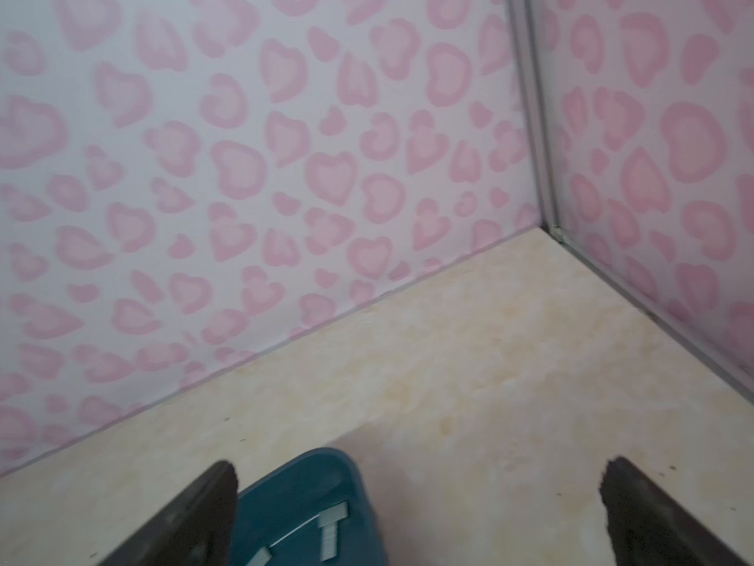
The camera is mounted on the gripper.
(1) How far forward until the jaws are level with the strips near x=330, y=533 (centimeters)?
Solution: 13.3 cm
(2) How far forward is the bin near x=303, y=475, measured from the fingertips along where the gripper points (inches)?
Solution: 6.2 in
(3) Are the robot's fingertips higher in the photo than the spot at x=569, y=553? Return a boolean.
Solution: True
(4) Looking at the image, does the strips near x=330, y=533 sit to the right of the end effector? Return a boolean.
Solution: False
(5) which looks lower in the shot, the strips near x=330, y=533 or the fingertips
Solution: The strips near x=330, y=533
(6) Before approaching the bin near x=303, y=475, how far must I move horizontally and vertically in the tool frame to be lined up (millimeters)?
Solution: 99 mm to the left, 215 mm down
